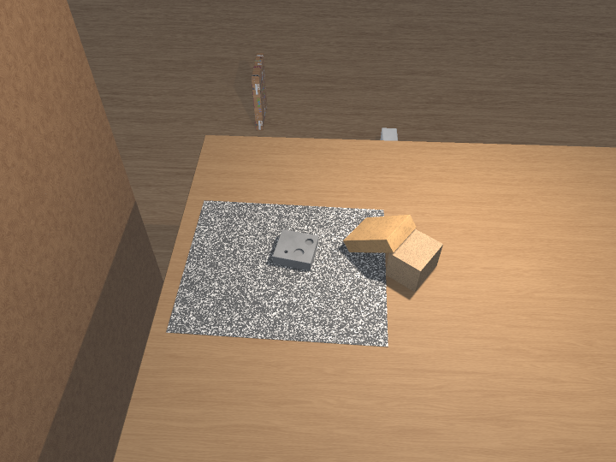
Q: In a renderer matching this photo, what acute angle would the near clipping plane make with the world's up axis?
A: 48°.
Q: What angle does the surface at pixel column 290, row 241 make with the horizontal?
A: 0°.
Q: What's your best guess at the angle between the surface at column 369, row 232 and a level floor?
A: 37°.
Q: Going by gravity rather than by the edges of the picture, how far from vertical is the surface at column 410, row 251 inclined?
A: 90°.
